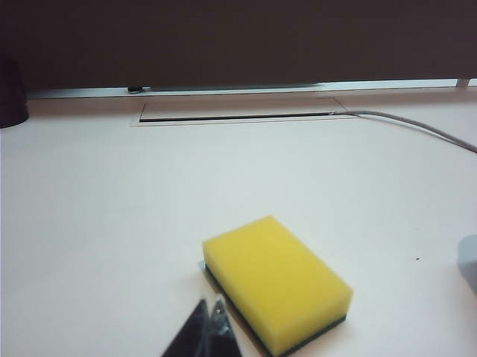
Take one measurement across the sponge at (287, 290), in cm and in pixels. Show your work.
Physical size: about 10.3 cm
Endpoints: (241, 228), (320, 333)
Apparent size = sqrt((320 - 241)^2 + (333 - 228)^2) = 131 px
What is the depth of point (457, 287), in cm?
28.6
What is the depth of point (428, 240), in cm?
33.5
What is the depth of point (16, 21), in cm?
58.8
